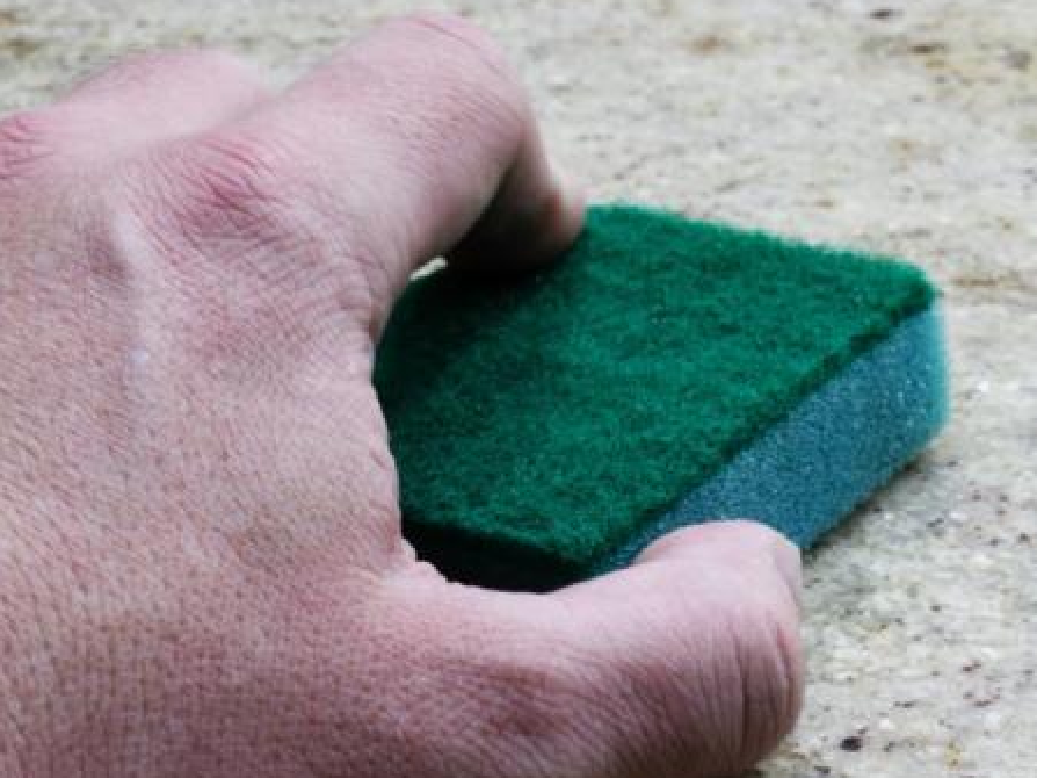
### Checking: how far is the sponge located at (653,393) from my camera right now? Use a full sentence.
From the viewpoint of this photo, the sponge located at (653,393) is 20.8 in away.

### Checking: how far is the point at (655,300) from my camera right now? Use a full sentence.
From the viewpoint of this photo, the point at (655,300) is 21.7 in away.

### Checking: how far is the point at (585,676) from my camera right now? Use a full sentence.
From the viewpoint of this photo, the point at (585,676) is 18.3 in away.

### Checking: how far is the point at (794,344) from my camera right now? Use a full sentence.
From the viewpoint of this photo, the point at (794,344) is 21.1 in away.

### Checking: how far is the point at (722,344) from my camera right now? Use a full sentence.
From the viewpoint of this photo, the point at (722,344) is 21.2 in away.

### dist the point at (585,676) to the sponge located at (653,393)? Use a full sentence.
As the crow flies, the point at (585,676) to the sponge located at (653,393) is 2.9 in.

